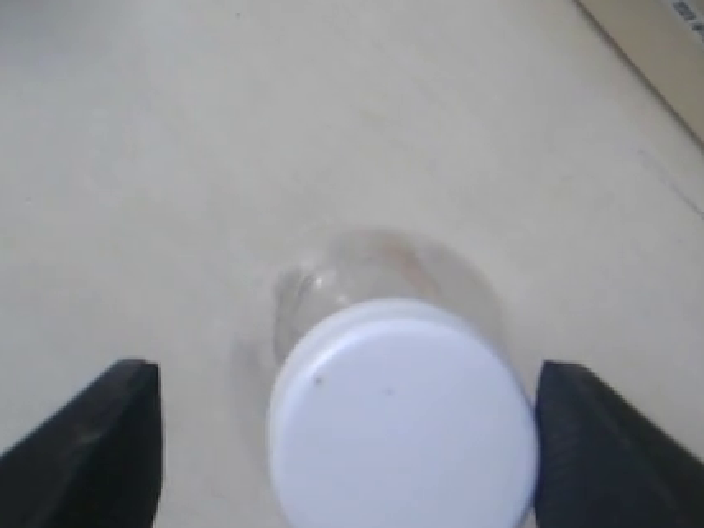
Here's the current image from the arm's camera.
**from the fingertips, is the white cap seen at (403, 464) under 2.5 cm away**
Yes

